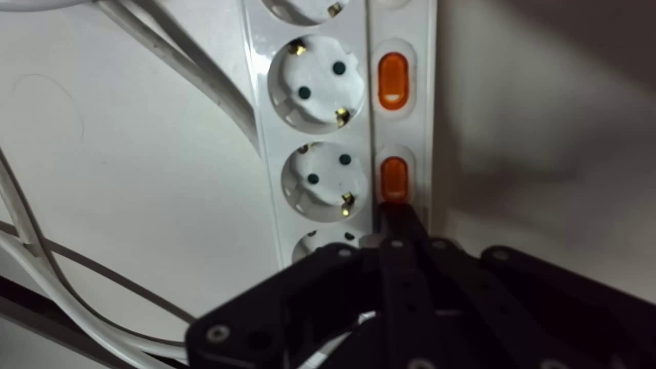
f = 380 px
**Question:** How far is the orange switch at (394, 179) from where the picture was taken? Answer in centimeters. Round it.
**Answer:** 17 centimeters

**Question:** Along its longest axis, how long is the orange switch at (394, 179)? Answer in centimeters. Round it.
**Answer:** 2 centimeters

